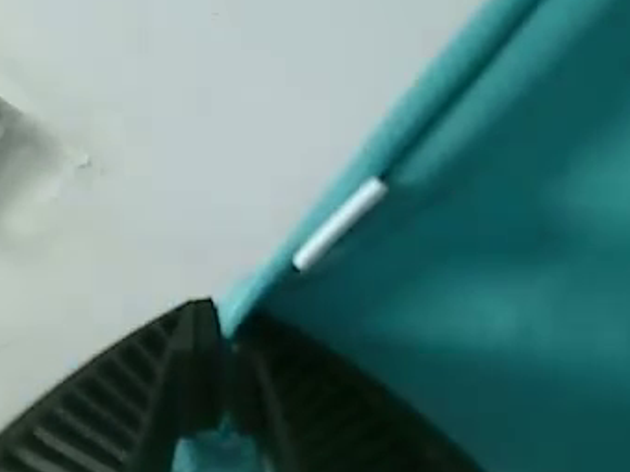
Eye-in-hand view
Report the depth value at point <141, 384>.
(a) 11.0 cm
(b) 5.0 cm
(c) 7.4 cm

(a) 11.0 cm

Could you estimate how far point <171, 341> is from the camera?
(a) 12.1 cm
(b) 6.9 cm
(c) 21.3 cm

(a) 12.1 cm

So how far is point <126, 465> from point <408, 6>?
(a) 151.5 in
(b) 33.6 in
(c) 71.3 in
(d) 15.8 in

(d) 15.8 in

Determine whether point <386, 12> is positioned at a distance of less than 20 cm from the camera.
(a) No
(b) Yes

(a) No

